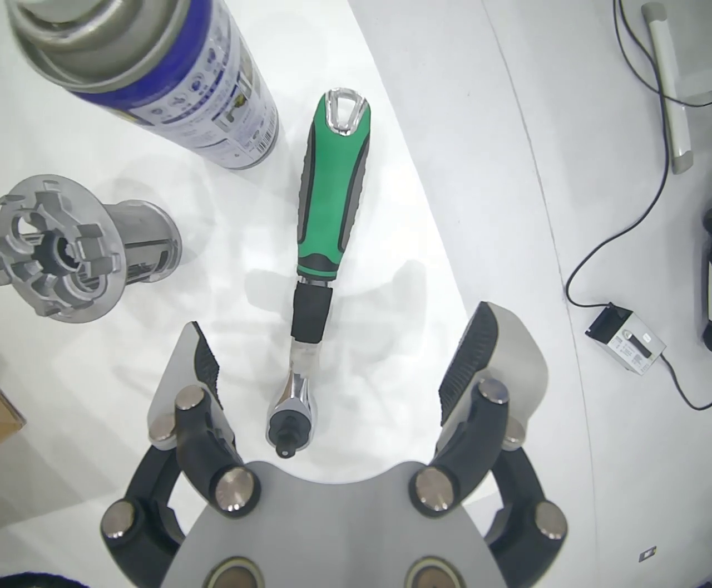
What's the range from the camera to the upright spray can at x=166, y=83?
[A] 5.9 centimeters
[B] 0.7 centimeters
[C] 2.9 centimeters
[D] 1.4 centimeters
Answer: A
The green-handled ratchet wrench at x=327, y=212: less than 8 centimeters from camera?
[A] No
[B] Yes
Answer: A
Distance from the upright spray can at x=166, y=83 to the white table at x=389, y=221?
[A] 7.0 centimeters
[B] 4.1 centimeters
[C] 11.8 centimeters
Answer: C
